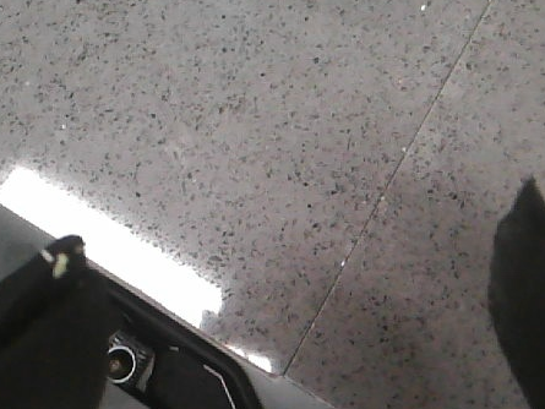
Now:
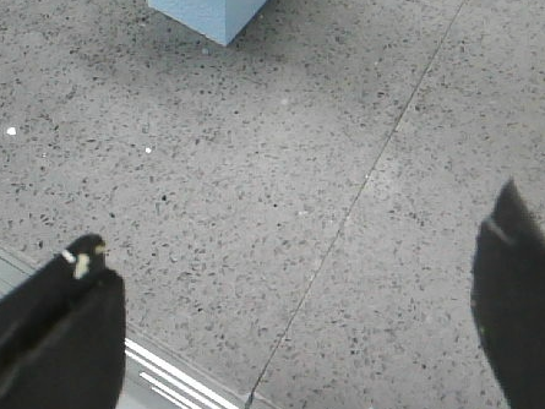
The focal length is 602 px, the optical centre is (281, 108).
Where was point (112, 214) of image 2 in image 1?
[137, 194]
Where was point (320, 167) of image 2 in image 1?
[354, 139]
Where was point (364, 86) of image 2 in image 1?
[407, 38]
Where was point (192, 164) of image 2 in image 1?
[217, 137]
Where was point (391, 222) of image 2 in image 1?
[429, 203]
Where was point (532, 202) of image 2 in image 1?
out of view
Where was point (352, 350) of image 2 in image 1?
[381, 338]
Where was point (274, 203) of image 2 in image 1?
[305, 182]
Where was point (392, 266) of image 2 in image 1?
[427, 252]
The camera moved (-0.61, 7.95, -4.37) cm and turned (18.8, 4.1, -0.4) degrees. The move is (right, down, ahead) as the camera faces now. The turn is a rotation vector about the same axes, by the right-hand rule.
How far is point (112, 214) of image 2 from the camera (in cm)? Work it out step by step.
In image 1: (137, 194)
Lens distortion: small
Corrected for the turn = (137, 194) rotated by (-18.8, -4.1, 0.4) degrees = (70, 417)
Disparity in y = 417 - 214 = 203 px
Pixels from centre = 417 - 108 = 309 px
Depth = (focal length · move down - pixels from centre · move ahead) / disparity = (602 · 7.95 - 309 · (-4.37)) / 203 = (4785.9 - (-1350.33)) / 203 = 6136.23 / 203 = 30.2 cm
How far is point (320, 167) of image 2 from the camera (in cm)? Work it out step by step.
In image 1: (354, 139)
Lens distortion: small
Corrected for the turn = (354, 139) rotated by (-18.8, -4.1, 0.4) degrees = (313, 348)
Disparity in y = 348 - 167 = 181 px
Pixels from centre = 348 - 108 = 240 px
Depth = (focal length · move down - pixels from centre · move ahead) / disparity = (602 · 7.95 - 240 · (-4.37)) / 181 = (4785.9 - (-1048.8)) / 181 = 5834.7 / 181 = 32.2 cm
